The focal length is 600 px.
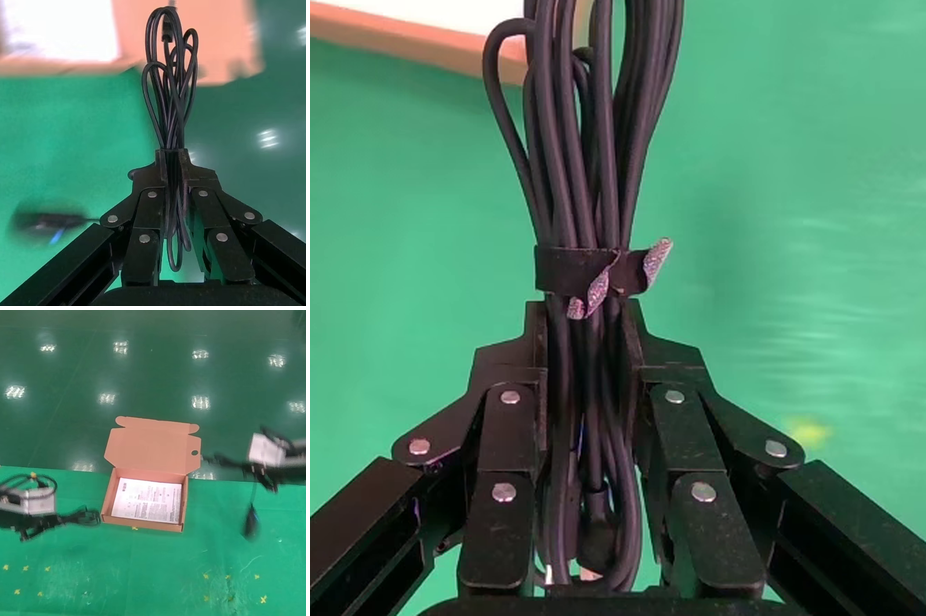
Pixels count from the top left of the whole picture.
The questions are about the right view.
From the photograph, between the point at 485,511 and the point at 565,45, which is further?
the point at 565,45

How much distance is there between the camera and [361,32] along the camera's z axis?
0.956ft

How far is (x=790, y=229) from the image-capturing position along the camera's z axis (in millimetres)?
281

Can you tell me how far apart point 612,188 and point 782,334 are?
16.7 centimetres

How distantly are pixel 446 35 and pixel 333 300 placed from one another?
0.150 metres

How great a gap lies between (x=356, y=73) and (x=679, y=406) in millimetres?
273

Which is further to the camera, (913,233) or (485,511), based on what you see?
(913,233)

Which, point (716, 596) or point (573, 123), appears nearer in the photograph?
point (716, 596)

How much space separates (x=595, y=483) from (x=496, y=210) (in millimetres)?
181

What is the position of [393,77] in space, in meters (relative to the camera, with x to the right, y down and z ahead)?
(-0.115, -0.118, 0.297)

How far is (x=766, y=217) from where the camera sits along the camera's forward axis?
0.282 meters

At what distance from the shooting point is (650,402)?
0.121m

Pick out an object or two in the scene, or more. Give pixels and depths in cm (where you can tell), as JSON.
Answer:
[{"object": "box wall", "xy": [378, 21], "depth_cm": 28.9}, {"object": "data cable", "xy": [585, 136]}]

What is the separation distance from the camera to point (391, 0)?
0.955 feet

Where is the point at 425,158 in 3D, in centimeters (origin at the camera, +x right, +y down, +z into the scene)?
(-9.9, -7.7, 29.8)

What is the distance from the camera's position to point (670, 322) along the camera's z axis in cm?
29.4

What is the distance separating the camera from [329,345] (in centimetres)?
31.4

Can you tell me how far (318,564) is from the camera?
0.077 metres
